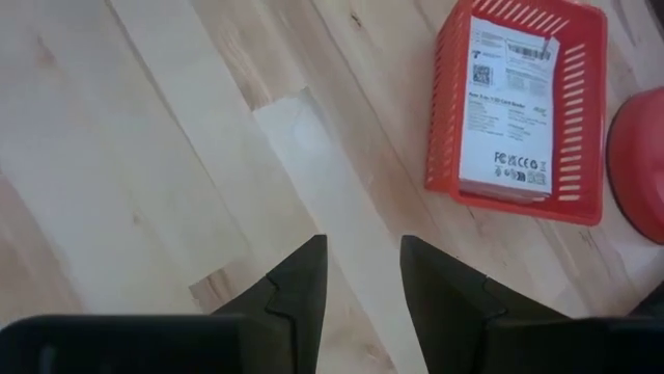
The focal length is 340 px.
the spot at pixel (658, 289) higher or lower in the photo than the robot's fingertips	lower
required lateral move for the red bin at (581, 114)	right
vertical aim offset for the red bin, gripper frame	2.2cm up
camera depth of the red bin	23.7cm
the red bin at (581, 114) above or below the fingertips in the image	above
